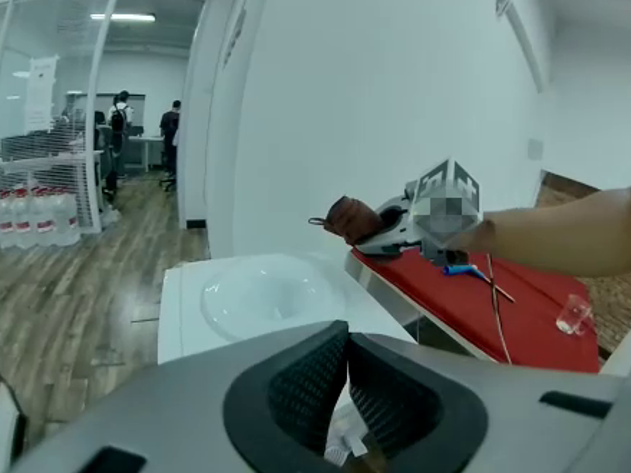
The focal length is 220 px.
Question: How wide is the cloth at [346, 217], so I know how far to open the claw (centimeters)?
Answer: 7.7 centimeters

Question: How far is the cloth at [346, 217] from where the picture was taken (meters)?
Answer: 0.331 meters

